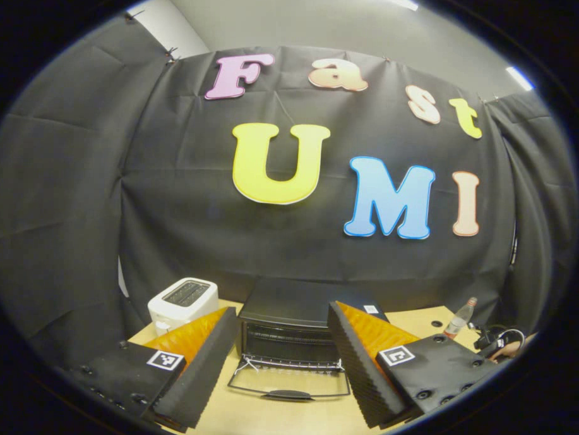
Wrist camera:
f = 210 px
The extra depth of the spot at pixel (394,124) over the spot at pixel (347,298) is 0.155 m.
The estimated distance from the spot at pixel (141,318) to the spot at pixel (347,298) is 0.982 m.
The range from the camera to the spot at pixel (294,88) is 0.661 m.
